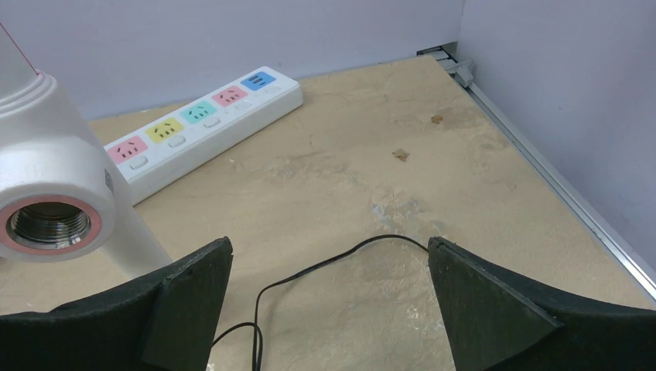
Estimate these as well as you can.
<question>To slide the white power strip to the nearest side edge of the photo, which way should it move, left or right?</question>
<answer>left</answer>
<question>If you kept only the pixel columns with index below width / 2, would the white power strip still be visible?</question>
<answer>yes</answer>
